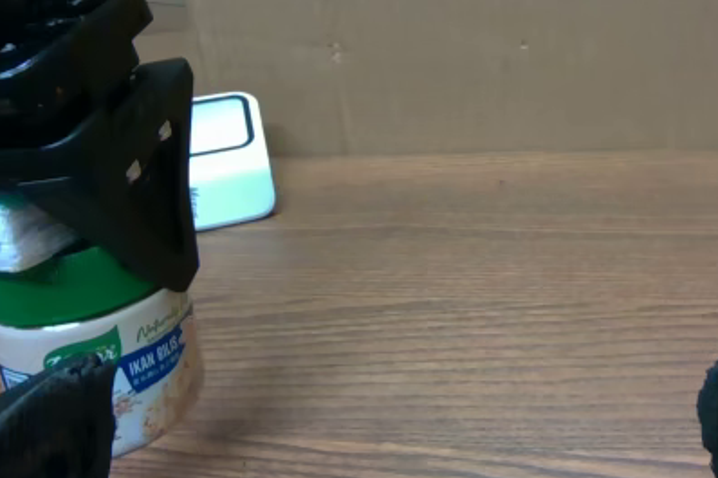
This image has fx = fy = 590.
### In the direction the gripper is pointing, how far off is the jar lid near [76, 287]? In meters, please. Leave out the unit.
0.078

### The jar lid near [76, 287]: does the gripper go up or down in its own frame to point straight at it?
down

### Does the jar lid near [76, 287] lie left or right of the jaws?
left

